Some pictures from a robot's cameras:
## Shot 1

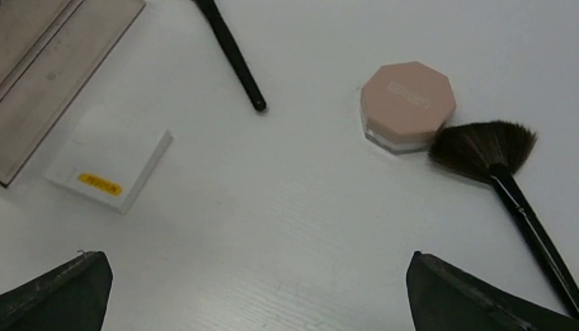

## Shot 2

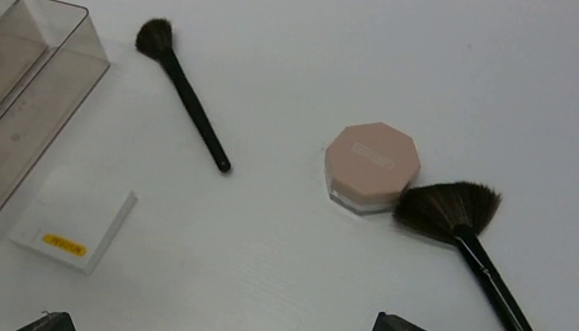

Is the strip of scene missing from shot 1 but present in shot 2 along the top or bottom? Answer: top
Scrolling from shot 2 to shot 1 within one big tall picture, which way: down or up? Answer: down
